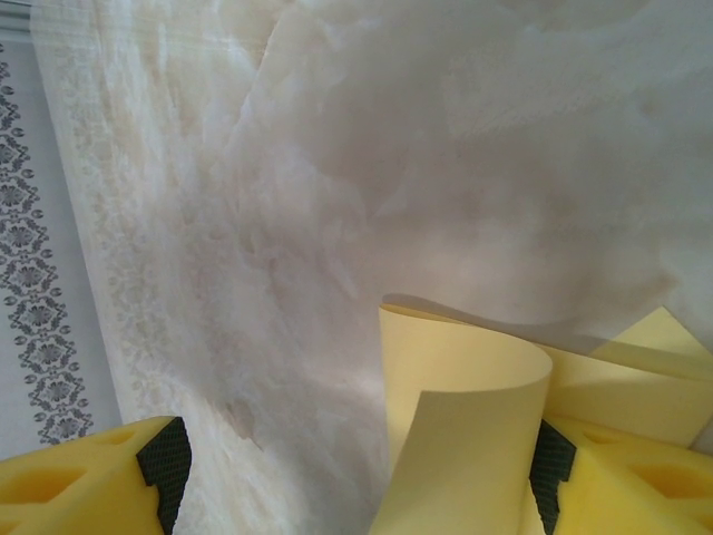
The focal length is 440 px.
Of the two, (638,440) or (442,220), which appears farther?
(442,220)

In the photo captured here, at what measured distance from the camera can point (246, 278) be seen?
0.668ft

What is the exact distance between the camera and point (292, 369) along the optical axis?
18.6cm

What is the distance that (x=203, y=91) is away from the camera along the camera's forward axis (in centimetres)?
20.1

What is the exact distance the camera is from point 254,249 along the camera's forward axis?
0.627 ft

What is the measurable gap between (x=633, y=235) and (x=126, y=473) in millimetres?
95

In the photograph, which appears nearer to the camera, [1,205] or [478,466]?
[478,466]

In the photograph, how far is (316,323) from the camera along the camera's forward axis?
0.163 metres

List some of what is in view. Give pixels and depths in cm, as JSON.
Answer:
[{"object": "paper", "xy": [468, 414], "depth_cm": 8.2}]

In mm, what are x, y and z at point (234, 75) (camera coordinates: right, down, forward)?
(-49, -79, 174)

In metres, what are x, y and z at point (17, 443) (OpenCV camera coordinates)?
(-0.491, 0.247, 0.628)

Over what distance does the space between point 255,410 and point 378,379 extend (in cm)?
11.2

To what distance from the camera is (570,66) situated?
7.7cm

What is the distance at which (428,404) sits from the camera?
0.271ft

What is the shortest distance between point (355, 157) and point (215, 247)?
0.124 meters

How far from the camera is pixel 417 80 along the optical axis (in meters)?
0.105

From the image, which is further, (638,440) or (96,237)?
(96,237)

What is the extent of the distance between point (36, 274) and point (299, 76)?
68.0 cm
